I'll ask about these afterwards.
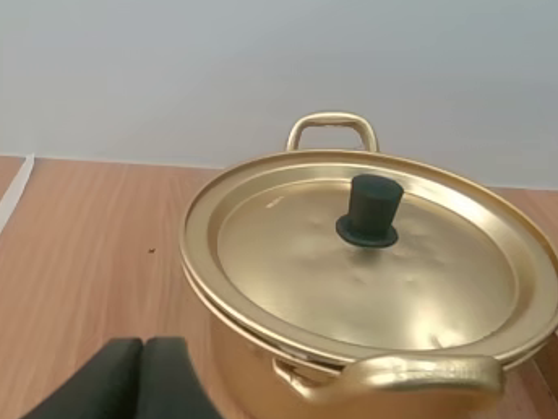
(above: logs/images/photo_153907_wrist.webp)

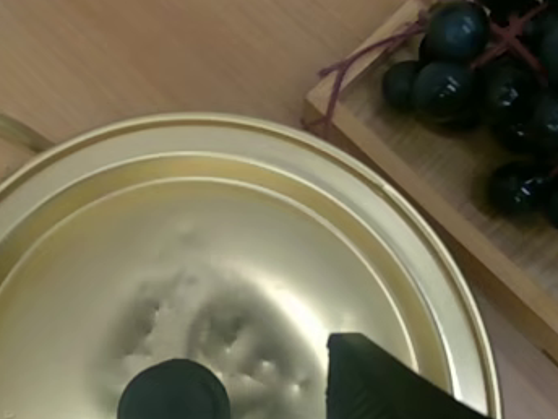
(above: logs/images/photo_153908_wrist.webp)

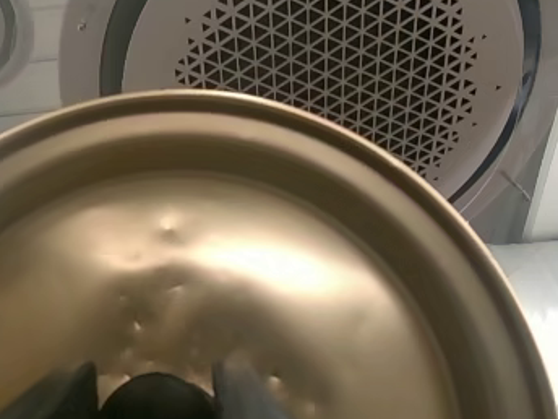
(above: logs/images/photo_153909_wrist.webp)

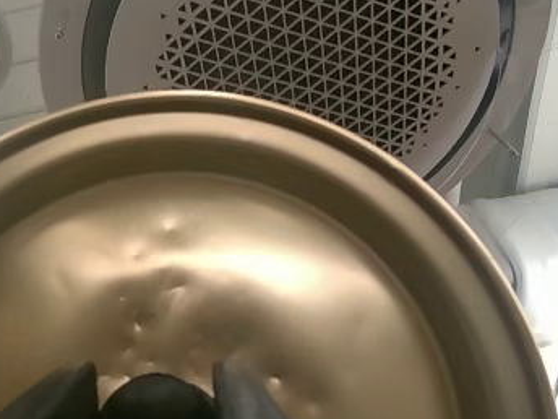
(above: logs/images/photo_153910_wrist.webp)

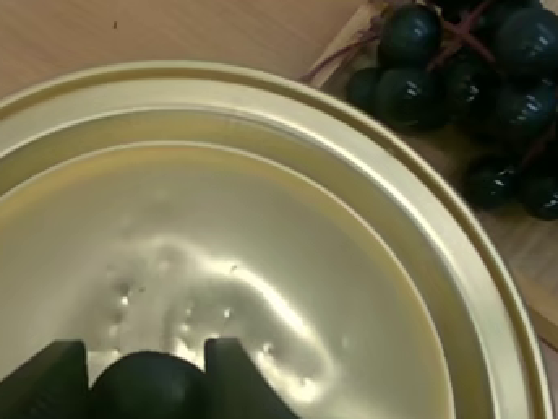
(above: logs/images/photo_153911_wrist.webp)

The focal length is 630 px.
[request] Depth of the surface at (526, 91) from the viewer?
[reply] 209 millimeters
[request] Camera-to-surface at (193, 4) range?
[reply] 286 millimeters
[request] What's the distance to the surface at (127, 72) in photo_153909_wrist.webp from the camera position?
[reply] 1072 millimeters
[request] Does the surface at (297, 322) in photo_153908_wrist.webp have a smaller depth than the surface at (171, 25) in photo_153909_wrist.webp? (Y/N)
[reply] Y
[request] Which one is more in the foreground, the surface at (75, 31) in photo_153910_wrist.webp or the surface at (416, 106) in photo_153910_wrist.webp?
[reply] the surface at (75, 31) in photo_153910_wrist.webp
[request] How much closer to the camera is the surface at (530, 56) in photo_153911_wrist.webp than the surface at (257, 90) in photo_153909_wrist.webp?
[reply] 924 millimeters
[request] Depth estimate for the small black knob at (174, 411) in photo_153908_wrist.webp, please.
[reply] 146 millimeters
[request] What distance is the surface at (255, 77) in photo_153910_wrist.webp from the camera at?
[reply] 1134 millimeters
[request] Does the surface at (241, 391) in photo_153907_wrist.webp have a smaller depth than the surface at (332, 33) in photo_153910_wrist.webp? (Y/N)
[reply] Y
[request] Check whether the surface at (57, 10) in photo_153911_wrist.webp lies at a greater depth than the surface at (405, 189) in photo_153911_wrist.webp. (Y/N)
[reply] Y
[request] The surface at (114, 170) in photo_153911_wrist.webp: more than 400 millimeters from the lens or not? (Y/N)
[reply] N
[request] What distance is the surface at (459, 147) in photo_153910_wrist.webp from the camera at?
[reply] 1347 millimeters
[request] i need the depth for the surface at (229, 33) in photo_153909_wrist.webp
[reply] 1060 millimeters
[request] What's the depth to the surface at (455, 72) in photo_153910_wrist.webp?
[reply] 1220 millimeters
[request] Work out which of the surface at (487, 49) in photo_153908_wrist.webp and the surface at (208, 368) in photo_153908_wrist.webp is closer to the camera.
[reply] the surface at (208, 368) in photo_153908_wrist.webp
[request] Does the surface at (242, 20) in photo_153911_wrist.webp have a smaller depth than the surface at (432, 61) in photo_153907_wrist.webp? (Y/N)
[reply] Y
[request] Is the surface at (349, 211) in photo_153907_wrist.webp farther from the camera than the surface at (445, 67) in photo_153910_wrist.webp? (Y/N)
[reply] N
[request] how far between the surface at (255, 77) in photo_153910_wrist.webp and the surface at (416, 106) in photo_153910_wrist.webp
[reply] 327 millimeters
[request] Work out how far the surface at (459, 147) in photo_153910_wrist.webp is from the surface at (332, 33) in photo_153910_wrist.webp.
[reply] 406 millimeters
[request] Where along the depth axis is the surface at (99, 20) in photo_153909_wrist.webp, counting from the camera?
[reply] 1029 millimeters
